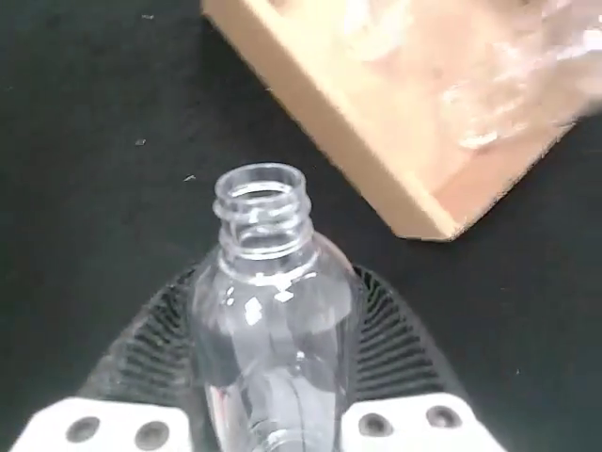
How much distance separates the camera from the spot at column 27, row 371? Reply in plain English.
Somewhere near 19.2cm.
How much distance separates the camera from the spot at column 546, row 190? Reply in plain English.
Somewhere near 24.5cm.
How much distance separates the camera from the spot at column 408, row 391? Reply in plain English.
Somewhere near 8.5cm.
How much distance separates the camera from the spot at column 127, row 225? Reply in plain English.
Somewhere near 20.2cm.
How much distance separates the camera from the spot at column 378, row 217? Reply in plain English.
Somewhere near 22.4cm.
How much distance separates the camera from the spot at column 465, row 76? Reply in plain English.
Somewhere near 23.8cm.
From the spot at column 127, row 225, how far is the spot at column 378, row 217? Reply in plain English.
My estimate is 12.5cm.
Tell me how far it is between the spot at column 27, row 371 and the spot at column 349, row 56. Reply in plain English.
Just about 21.6cm.
